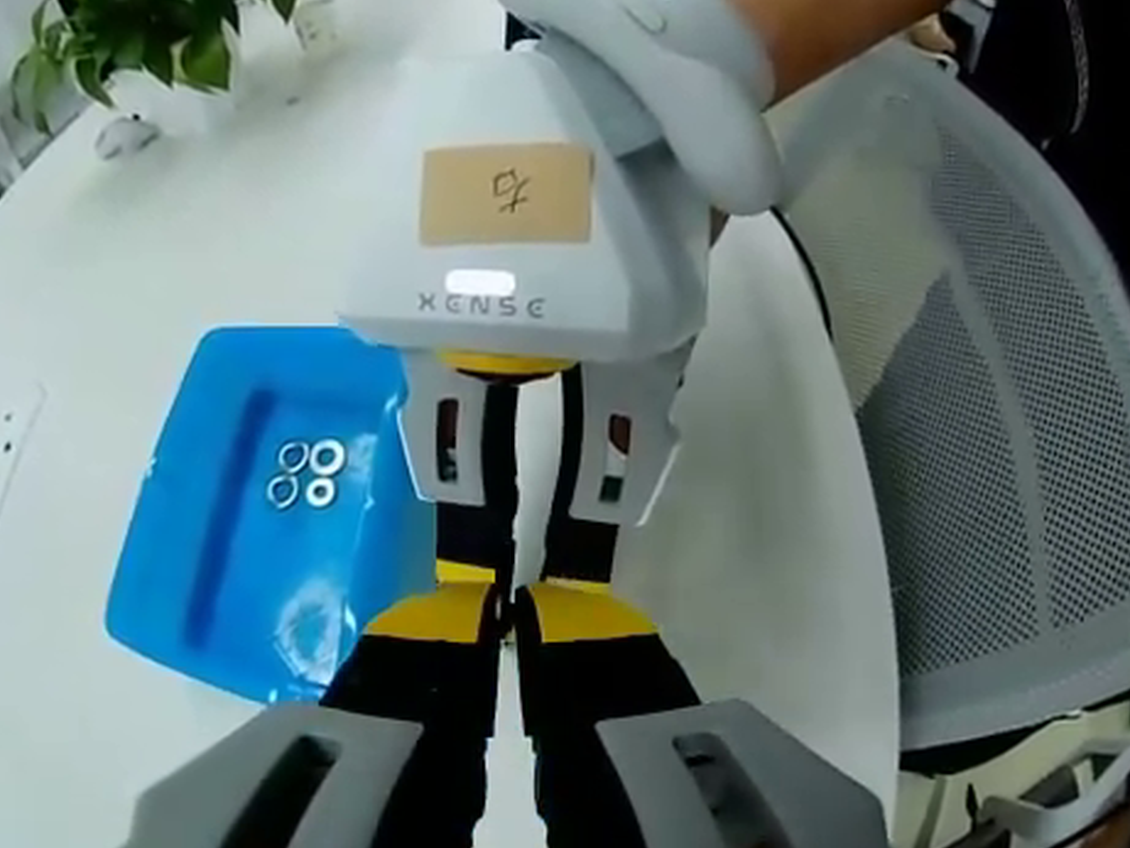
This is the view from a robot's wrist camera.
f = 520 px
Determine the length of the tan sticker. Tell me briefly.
Based on the photo, the length of the tan sticker is estimated at 25 millimetres.

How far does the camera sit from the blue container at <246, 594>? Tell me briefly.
The blue container at <246, 594> lies at roughly 207 millimetres from the camera.

